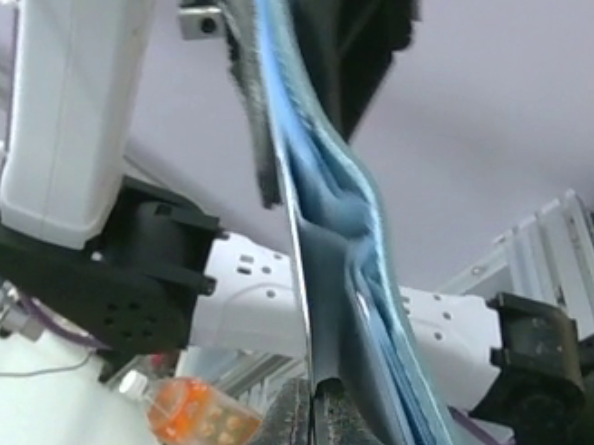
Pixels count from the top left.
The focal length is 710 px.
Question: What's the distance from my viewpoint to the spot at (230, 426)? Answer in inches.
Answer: Maybe 32.6 inches.

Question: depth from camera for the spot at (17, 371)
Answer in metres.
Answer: I'd say 2.942 metres.

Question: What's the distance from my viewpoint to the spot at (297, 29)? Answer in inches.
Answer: It's 7.1 inches away.

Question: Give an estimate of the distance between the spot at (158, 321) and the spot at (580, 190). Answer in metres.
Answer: Looks like 0.488 metres.

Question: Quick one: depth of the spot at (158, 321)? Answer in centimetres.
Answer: 42.6 centimetres.

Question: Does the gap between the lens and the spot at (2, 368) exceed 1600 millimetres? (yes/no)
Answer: Yes

